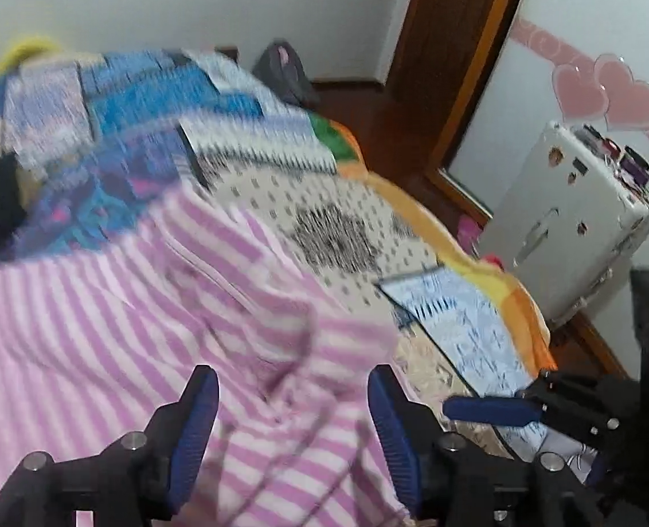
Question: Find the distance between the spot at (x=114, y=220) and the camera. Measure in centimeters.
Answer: 28.0

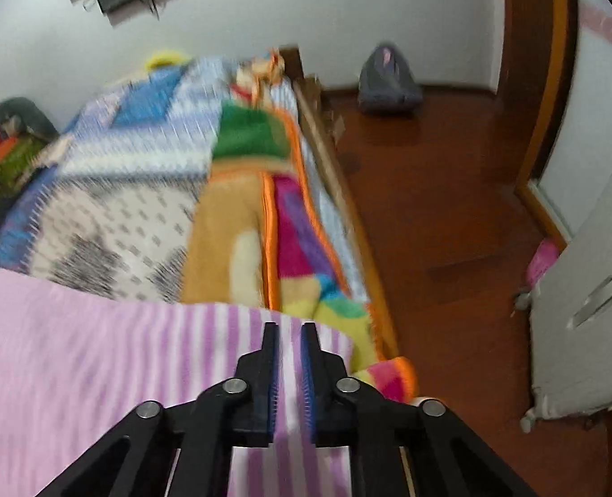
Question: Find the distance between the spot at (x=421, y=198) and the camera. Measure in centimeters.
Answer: 89.8

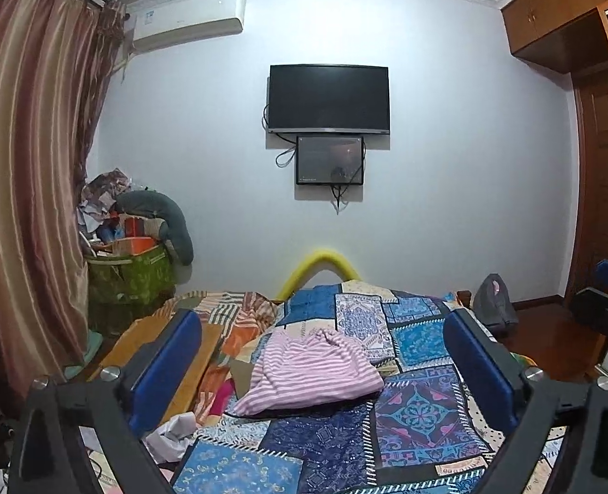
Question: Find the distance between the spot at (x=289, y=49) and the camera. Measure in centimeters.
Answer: 154.4

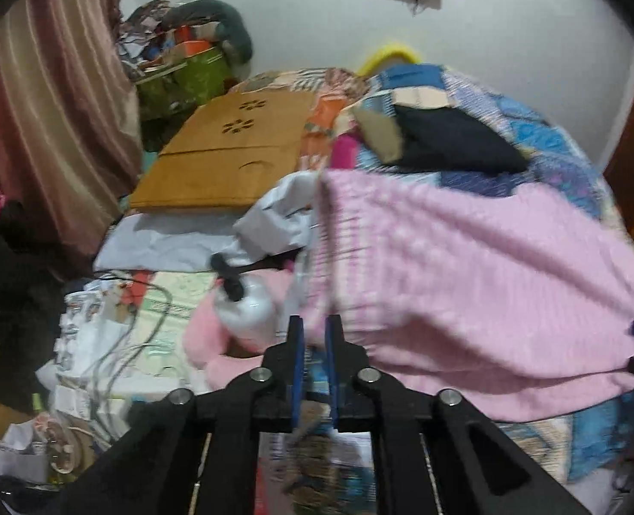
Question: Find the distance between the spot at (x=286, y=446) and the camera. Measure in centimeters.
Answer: 15.3

